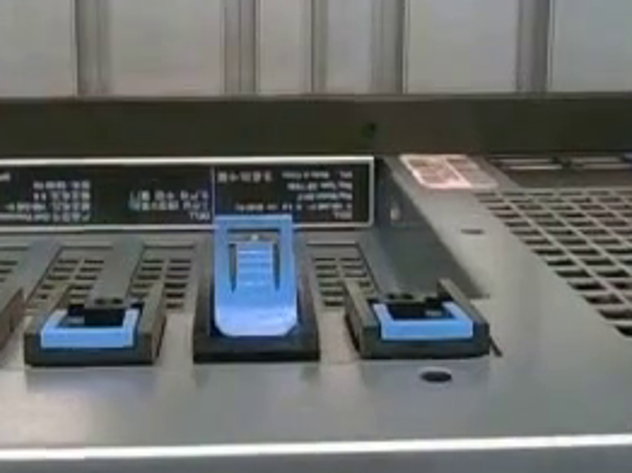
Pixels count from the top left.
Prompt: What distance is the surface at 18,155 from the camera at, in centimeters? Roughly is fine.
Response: 24 centimeters or so.

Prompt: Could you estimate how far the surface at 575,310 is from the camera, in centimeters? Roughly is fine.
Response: Estimated at 14 centimeters.

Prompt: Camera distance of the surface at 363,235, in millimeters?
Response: 246 millimeters or so.

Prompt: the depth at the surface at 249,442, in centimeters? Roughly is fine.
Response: The camera is 10 centimeters from the surface at 249,442.

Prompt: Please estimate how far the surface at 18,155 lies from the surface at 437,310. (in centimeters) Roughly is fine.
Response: I'd say 15 centimeters.

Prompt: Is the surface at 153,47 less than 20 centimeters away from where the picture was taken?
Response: No.

